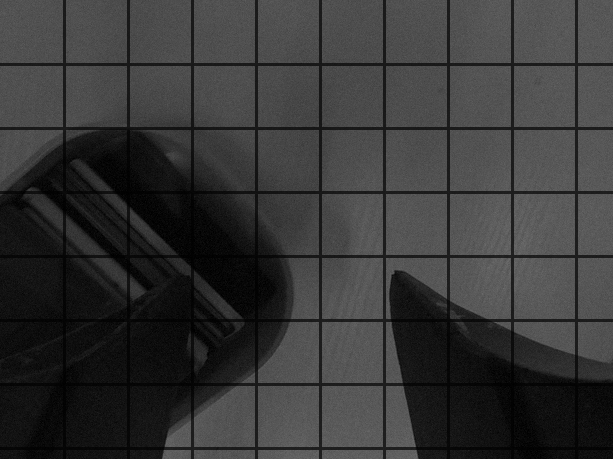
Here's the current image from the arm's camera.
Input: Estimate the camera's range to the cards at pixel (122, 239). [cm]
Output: 14 cm
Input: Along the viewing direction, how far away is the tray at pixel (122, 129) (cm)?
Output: 15 cm
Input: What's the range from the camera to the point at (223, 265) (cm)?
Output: 16 cm
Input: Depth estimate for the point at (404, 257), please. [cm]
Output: 19 cm
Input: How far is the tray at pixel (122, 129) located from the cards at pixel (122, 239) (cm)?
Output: 4 cm
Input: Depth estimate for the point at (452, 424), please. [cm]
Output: 9 cm
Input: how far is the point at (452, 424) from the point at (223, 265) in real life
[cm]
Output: 10 cm
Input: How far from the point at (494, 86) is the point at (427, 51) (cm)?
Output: 3 cm
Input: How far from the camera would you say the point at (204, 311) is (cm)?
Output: 15 cm
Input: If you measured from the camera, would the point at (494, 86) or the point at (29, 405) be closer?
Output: the point at (29, 405)
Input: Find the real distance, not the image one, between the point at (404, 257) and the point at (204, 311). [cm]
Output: 9 cm
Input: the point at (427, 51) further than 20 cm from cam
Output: no
